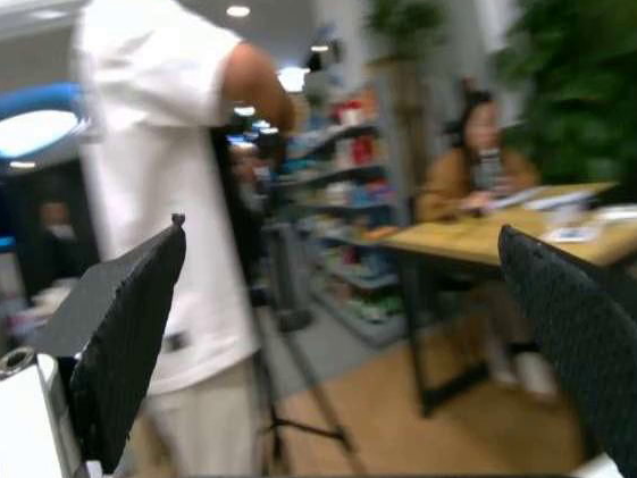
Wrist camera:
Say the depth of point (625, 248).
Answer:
1.02 m
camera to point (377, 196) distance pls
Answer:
2.81 m
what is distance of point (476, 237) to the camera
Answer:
1.45 m
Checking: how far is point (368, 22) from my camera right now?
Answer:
3.58 m
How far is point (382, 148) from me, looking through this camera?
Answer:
2.81 m
